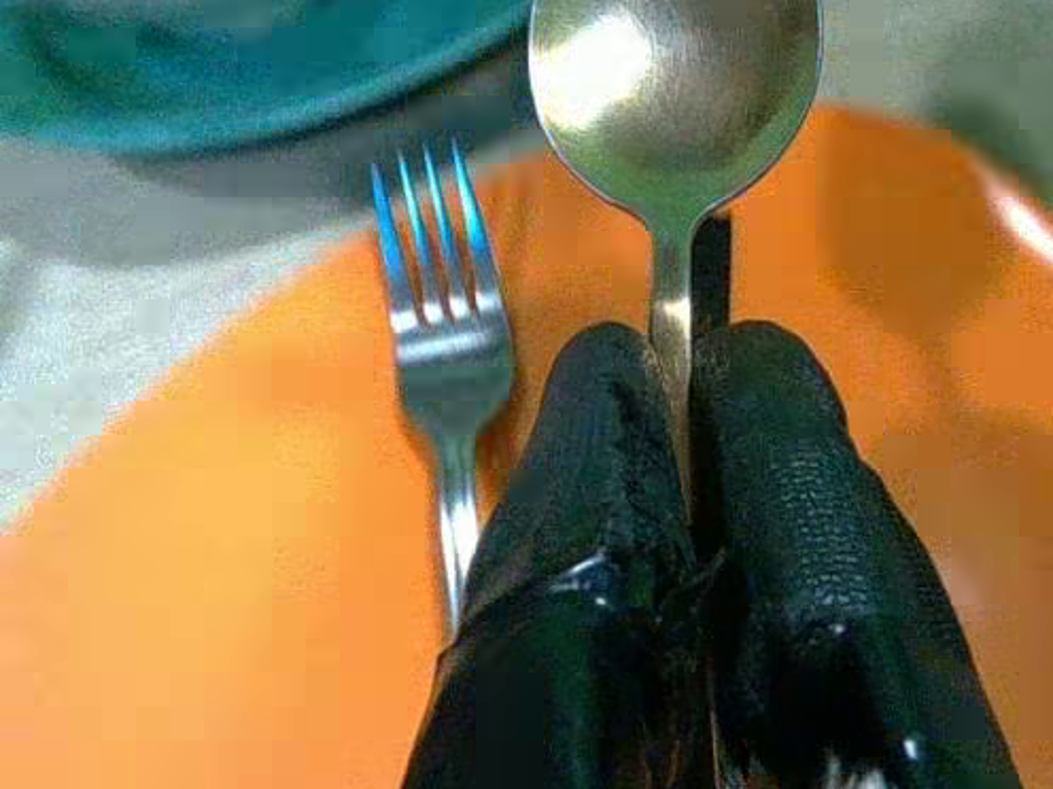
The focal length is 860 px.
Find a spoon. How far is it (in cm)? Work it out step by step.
Pixel: (671, 26)
Edges: (529, 66), (777, 159)
Size in pixels = √((777 − 529)² + (159 − 66)²) = 265 px
Real size ≈ 3.9 cm
Depth = focal length × real size / size in pixels = 860 × 3.9 / 265 = 12.7 cm
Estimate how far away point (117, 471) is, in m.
0.17
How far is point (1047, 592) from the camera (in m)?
0.14
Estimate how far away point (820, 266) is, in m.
0.18
